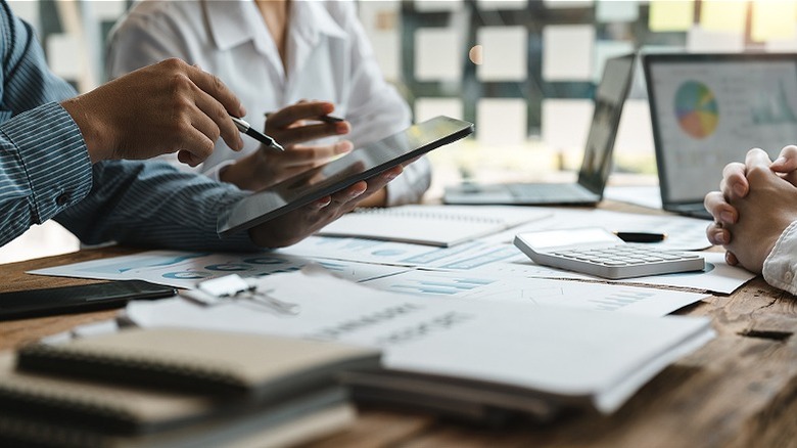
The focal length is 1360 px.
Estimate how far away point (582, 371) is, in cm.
73.4
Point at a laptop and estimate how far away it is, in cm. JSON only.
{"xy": [590, 163], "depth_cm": 160.5}
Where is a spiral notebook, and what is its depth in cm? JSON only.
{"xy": [430, 223], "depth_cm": 129.6}
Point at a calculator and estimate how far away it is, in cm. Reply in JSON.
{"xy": [602, 254], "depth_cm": 107.8}
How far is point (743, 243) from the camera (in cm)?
108.4
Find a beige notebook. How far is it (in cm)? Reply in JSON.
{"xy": [201, 362], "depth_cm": 69.4}
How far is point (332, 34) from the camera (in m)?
1.67
